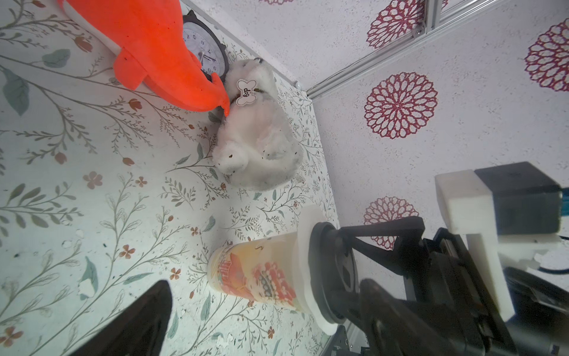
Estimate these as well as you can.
Of the white plush dog at <258, 144> and the leak-proof paper at <307, 221>, the lower depth value goes to the leak-proof paper.
The real-world width of the white plush dog at <258, 144> is close to 112 mm.
The black round lid at <326, 267> appears at a camera distance of 186 mm.
